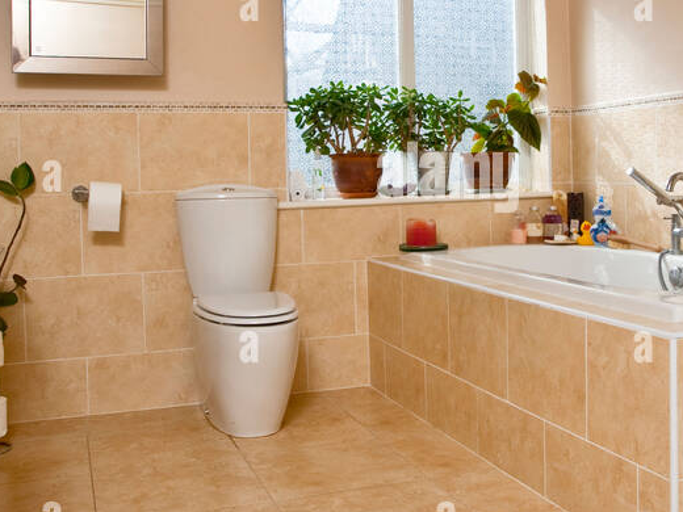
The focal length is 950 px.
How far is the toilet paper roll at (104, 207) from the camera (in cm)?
340.0
